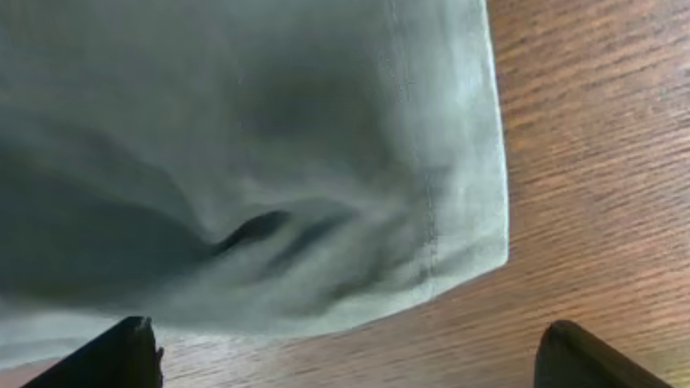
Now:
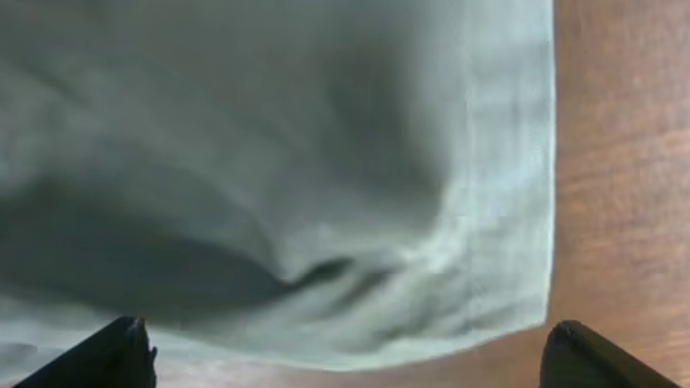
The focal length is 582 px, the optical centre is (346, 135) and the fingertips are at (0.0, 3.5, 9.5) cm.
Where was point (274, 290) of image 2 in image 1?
[201, 253]
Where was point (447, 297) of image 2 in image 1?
[398, 246]
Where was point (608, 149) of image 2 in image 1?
[552, 74]
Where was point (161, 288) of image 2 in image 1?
[83, 264]
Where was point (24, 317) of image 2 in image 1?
out of view
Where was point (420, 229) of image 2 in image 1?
[355, 181]
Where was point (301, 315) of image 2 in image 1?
[234, 279]
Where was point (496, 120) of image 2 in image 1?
[424, 30]
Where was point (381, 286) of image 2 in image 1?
[323, 240]
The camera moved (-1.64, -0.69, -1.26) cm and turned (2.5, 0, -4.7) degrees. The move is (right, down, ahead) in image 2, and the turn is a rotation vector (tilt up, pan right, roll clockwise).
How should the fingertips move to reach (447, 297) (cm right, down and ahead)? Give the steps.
In image 1: (398, 246)
Lens distortion: small
Without the rotation = (398, 246) rotated by (-2.5, 0, 4.7) degrees = (388, 276)
Disparity in x = 388 - 447 = -59 px
Pixels from centre = 388 - 346 = 42 px
Depth = (focal length * move right - pixels from centre * move ahead) / disparity = (582 * (-1.64) - 42 * (-1.26)) / (-59) = (-954.48 - (-52.92)) / (-59) = -901.56 / (-59) = 15.3 cm
Right of the camera = (x - centre x) * depth / focal length = (447 - 346) * 15.3 / 582 = 2.7 cm
Down from the camera = (y - centre y) * depth / focal length = (297 - 135) * 15.3 / 582 = 4.3 cm
From the fingertips = (right, down, depth) - fingertips = (2.7, 4.3, 15.3) - (0.0, 3.5, 9.5) = (2.7, 0.8, 5.8) cm
If I closed now, would that point be between the fingertips? no
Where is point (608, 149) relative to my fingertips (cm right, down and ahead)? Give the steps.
In image 1: (552, 74)
Lens distortion: small
Without the rotation = (552, 74) rotated by (-2.5, 0, 4.7) degrees = (555, 117)
Disparity in x = 555 - 608 = -53 px
Pixels from centre = 555 - 346 = 209 px
Depth = (focal length * move right - pixels from centre * move ahead) / disparity = (582 * (-1.64) - 209 * (-1.26)) / (-53) = (-954.48 - (-263.34)) / (-53) = -691.14 / (-53) = 13.0 cm
Right of the camera = (x - centre x) * depth / focal length = (608 - 346) * 13.0 / 582 = 5.9 cm
Down from the camera = (y - centre y) * depth / focal length = (149 - 135) * 13.0 / 582 = 0.3 cm
From the fingertips = (right, down, depth) - fingertips = (5.9, 0.3, 13.0) - (0.0, 3.5, 9.5) = (5.9, -3.2, 3.5) cm
If I closed now, would that point be between the fingertips? no
